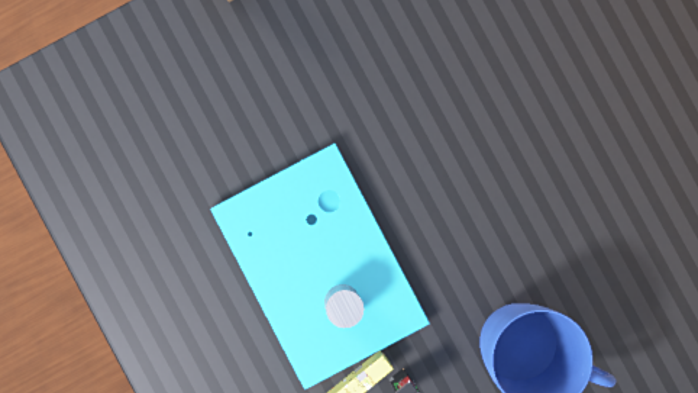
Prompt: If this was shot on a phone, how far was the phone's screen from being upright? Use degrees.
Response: 86 deg

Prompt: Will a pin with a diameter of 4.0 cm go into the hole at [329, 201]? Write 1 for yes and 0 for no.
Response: 0

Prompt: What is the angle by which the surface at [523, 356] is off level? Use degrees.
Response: 0 deg

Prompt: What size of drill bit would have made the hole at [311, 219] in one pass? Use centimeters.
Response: 1.1 cm

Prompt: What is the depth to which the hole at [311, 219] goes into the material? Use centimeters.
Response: 1.4 cm

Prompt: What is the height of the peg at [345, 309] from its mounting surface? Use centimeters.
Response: 4.9 cm

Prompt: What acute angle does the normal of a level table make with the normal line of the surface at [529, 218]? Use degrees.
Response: 0 deg

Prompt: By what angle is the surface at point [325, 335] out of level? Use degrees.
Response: 0 deg

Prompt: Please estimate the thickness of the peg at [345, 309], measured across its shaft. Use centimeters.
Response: 3.5 cm

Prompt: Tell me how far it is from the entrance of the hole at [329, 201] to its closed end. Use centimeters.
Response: 0.7 cm

